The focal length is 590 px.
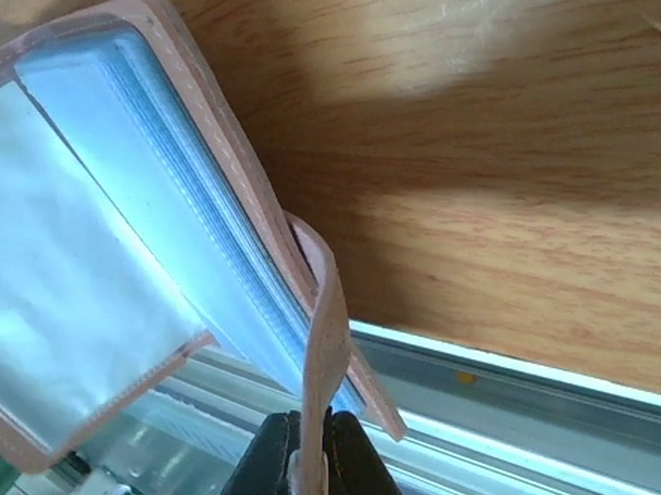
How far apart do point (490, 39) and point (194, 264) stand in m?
0.079

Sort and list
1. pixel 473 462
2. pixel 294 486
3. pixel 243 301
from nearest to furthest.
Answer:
pixel 294 486 < pixel 243 301 < pixel 473 462

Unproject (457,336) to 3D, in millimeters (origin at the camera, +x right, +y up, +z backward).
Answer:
(29, -21, -138)

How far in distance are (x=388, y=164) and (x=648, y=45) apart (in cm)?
4.7

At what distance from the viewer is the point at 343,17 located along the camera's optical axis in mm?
90

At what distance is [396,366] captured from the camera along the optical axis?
18.8cm

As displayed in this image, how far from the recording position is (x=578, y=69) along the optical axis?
0.078m

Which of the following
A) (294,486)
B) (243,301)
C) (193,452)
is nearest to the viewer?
(294,486)

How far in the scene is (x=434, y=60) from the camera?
0.087 m

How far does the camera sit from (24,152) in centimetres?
14.1

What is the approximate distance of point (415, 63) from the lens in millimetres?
90

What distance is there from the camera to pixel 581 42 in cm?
7.5

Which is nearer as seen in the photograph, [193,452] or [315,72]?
[315,72]

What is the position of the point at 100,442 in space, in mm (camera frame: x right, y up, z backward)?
(-247, -209, -622)

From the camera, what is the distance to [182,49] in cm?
8.4

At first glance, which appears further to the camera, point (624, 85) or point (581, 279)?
point (581, 279)

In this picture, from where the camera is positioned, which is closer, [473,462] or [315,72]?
[315,72]

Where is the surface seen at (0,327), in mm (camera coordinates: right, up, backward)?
(-92, -22, -160)

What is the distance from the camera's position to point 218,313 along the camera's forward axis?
0.480ft

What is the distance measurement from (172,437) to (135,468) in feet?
0.903

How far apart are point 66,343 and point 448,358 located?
114mm

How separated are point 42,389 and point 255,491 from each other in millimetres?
134

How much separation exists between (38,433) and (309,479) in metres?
0.143
